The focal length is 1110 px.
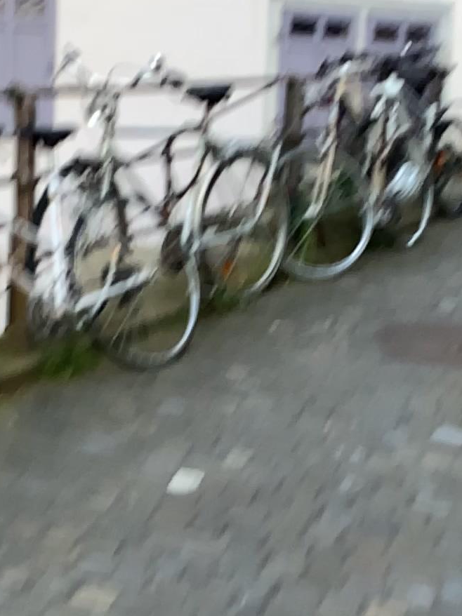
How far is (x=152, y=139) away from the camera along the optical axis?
14.2 feet

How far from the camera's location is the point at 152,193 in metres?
4.24

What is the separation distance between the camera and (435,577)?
2.65 m

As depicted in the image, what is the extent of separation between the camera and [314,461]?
10.7 feet

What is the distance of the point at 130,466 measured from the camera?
10.4ft

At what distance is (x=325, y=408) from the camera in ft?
12.0

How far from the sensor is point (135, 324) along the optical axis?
4.41 m

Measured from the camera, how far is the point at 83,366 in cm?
398
